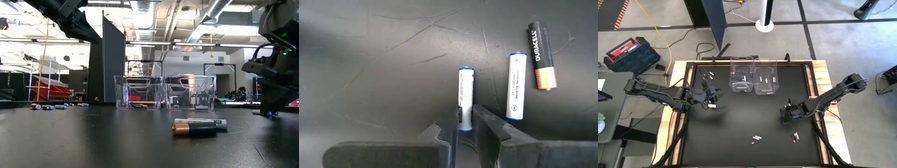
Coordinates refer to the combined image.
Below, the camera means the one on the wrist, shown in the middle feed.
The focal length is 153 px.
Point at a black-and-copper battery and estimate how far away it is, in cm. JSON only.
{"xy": [542, 53], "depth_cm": 9.8}
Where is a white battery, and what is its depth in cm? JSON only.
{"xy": [465, 97], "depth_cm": 10.6}
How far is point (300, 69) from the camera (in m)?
0.145
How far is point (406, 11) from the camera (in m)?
0.125
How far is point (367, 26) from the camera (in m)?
0.132
